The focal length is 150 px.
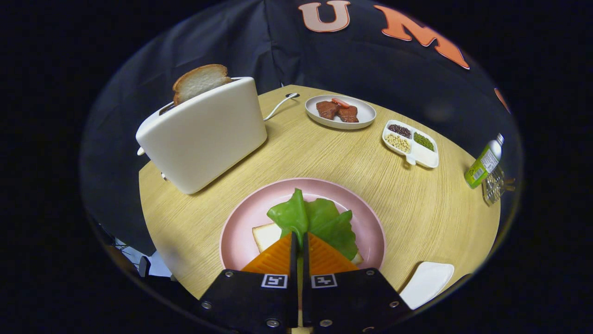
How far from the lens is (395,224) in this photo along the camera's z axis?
187 millimetres

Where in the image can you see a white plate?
(340, 121)

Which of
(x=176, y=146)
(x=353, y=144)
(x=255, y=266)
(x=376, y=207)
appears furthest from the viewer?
(x=353, y=144)

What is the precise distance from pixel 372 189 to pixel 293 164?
15.0 centimetres

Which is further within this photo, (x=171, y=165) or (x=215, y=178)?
(x=215, y=178)

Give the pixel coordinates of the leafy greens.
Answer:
(319,220)

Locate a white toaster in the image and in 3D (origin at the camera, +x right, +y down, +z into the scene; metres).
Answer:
(204, 134), at (-0.144, -0.065, 0.185)

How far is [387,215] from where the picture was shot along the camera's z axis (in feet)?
0.654

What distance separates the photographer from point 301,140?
0.330 meters

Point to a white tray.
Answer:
(426, 283)

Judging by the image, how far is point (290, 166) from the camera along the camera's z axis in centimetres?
27.9

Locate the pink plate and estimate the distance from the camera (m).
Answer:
[241,227], 0.184 m

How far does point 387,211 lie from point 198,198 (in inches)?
13.00

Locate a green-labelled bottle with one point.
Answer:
(484, 162)

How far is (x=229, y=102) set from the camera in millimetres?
187

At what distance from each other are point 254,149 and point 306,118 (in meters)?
0.194

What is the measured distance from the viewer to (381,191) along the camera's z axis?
22.9 cm

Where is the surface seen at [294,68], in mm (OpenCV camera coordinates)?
(-43, -793, 780)

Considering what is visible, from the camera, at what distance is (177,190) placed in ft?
0.817

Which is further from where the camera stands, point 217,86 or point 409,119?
point 409,119

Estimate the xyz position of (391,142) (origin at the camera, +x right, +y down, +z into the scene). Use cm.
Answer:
(20.3, -7.9, 29.6)

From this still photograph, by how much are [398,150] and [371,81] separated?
1.604 feet

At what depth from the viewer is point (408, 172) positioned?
252mm
